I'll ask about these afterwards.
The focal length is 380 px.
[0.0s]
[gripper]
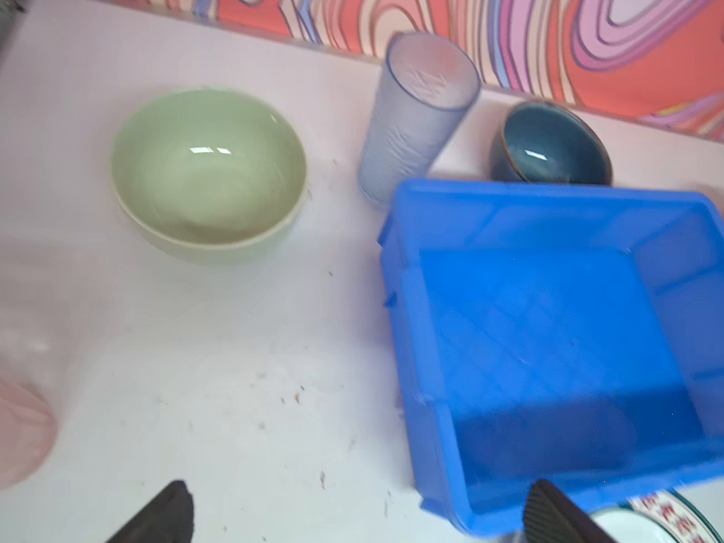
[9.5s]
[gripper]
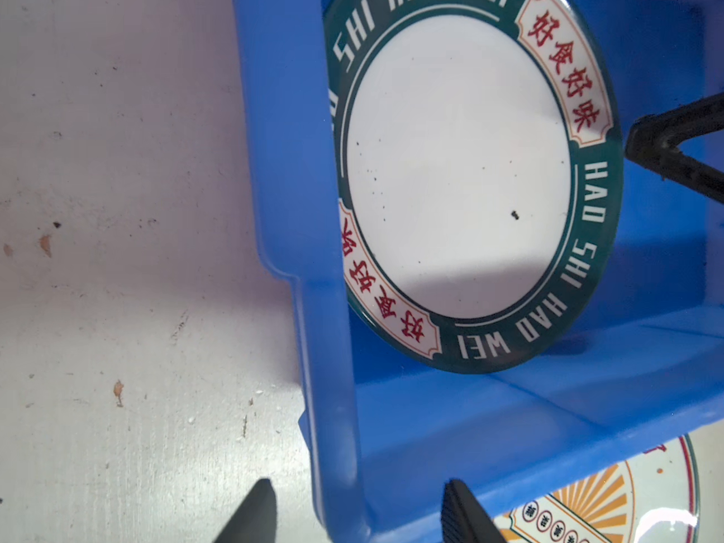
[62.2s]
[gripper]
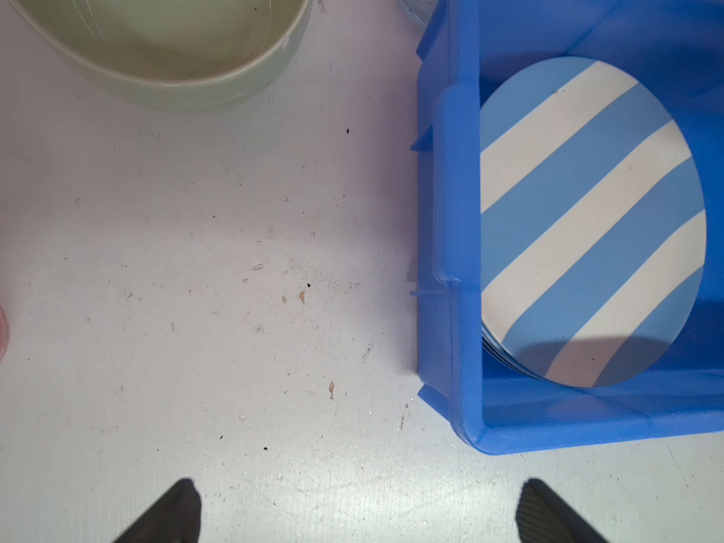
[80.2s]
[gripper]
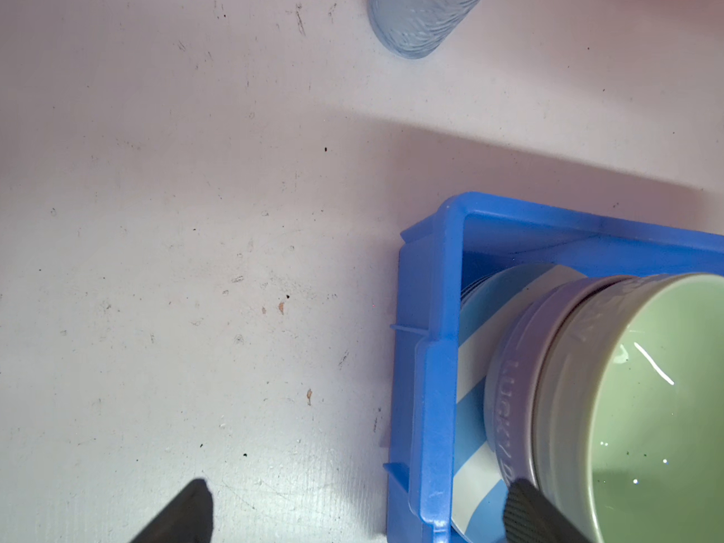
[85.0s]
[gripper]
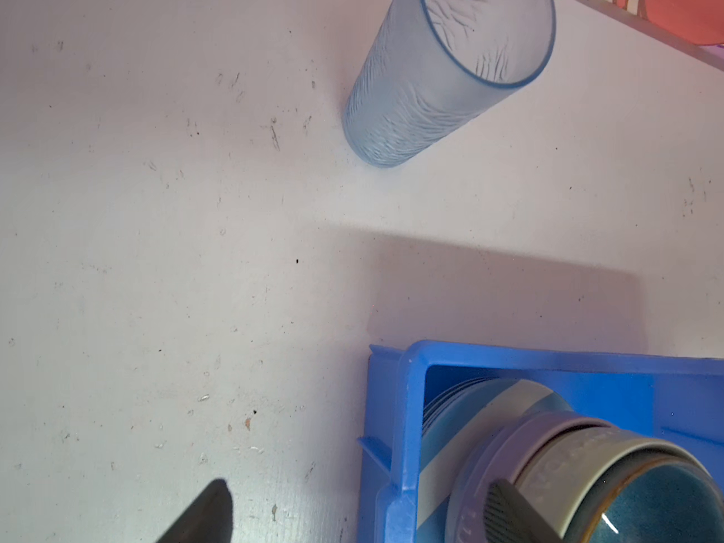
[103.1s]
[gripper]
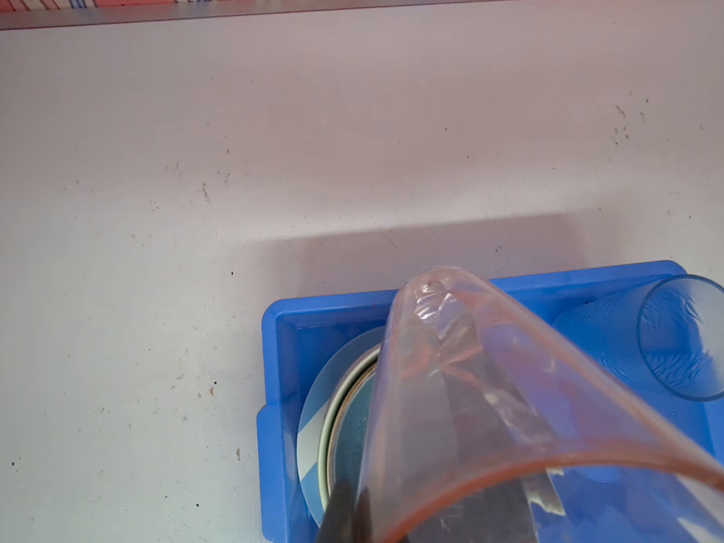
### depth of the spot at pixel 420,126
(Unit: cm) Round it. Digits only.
45

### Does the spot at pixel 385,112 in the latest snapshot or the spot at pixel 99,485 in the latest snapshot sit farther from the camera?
spot at pixel 385,112 in the latest snapshot

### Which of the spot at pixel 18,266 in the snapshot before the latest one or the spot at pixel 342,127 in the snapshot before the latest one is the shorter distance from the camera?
spot at pixel 18,266 in the snapshot before the latest one

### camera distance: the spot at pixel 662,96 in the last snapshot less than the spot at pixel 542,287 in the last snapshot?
Nope.

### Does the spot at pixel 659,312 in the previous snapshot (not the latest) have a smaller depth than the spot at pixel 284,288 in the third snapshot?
Nope.

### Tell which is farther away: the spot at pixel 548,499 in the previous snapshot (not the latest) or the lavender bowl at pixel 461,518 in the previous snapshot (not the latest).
lavender bowl at pixel 461,518 in the previous snapshot (not the latest)

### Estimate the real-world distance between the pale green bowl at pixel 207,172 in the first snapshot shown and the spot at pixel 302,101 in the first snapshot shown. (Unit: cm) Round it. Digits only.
15

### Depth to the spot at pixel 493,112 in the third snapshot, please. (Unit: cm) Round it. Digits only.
24

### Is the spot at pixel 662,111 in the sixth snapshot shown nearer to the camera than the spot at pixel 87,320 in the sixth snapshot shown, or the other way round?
spot at pixel 87,320 in the sixth snapshot shown

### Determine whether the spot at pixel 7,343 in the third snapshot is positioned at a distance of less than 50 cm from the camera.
Yep.

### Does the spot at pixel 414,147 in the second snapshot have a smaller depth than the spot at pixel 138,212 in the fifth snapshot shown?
Yep.

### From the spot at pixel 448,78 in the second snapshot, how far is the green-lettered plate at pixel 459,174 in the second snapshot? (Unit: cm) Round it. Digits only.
5

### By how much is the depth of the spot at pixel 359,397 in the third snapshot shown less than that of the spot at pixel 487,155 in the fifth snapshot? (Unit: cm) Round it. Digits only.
10

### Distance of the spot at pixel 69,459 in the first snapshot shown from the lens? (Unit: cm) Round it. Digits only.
26

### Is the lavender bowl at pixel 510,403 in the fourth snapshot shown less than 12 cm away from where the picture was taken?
Nope.

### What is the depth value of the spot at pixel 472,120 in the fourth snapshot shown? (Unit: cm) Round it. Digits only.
33

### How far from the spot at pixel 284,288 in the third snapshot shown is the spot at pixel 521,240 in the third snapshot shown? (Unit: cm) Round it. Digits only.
16

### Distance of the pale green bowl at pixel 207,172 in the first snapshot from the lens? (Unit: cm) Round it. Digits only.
38

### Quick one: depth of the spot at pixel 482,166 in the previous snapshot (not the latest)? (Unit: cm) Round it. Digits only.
35

